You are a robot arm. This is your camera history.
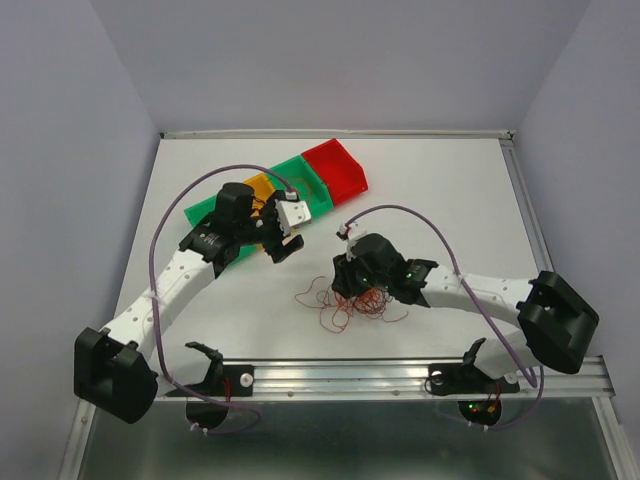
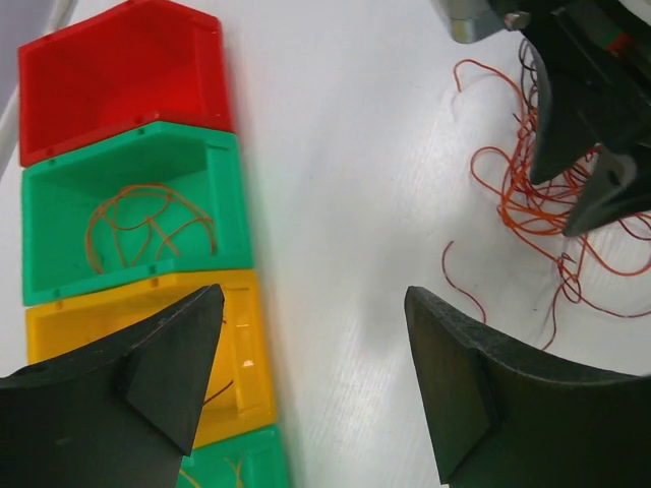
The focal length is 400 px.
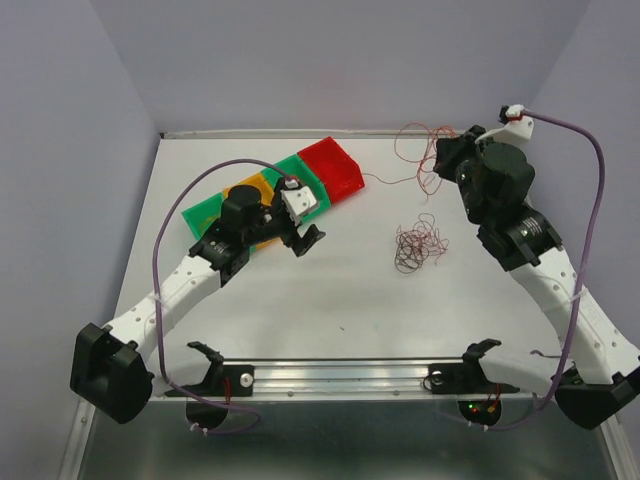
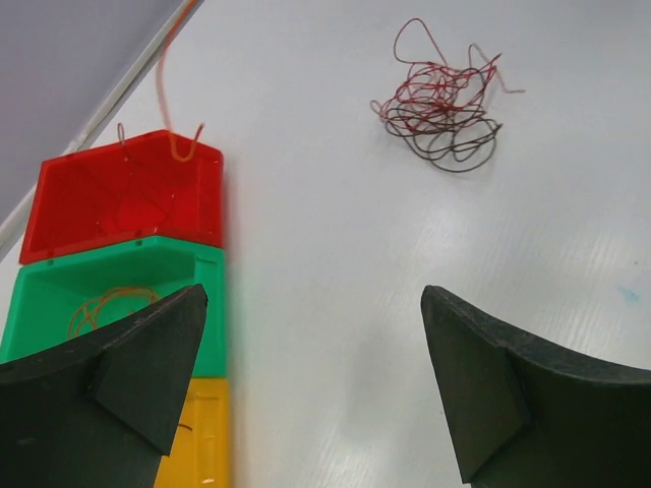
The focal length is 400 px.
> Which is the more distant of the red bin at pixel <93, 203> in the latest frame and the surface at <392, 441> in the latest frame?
the red bin at pixel <93, 203> in the latest frame
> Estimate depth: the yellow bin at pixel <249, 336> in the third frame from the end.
around 308 mm
